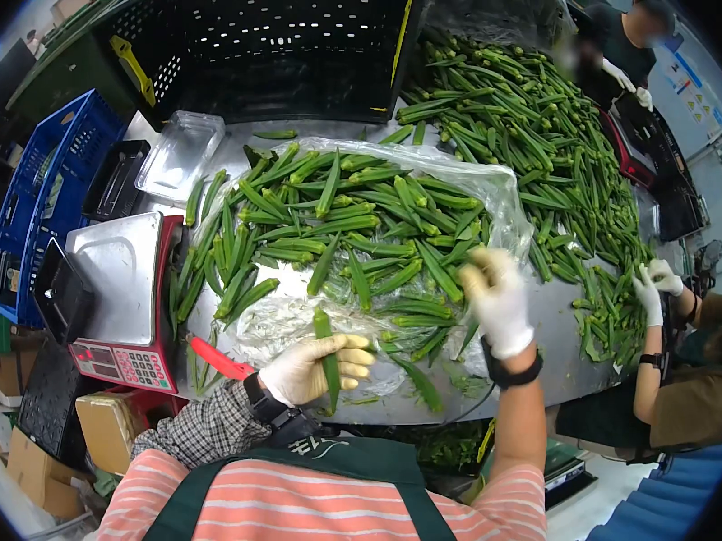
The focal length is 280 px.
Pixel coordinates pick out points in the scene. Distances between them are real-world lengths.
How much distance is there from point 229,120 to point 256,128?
79mm

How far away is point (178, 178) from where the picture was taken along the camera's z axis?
490mm

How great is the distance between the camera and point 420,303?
1.428ft

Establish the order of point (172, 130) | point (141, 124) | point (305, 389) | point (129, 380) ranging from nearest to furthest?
point (305, 389) < point (129, 380) < point (172, 130) < point (141, 124)

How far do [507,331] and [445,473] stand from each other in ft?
3.728

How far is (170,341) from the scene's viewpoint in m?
0.383

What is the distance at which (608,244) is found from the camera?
0.543 m

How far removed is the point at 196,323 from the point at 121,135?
619 mm

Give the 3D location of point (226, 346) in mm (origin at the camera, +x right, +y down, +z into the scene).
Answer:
(-230, 130, 423)

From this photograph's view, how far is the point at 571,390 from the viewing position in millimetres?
463

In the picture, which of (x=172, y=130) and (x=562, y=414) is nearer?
(x=172, y=130)

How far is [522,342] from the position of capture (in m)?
0.270

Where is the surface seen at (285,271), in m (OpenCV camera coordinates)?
(-0.130, 0.002, 0.464)

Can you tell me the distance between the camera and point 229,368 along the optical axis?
0.398 m

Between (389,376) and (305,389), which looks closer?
(305,389)

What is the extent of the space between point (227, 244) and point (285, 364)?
0.842 feet

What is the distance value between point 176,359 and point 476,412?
0.563 metres

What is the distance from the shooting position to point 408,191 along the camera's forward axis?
434mm

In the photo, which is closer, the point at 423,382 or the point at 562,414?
the point at 423,382

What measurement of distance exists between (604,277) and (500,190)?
1.476 feet

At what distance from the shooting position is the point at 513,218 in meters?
0.414

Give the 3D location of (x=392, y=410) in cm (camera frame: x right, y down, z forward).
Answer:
(5.5, 23.8, 42.6)

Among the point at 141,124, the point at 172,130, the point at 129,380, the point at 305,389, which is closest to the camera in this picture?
the point at 305,389
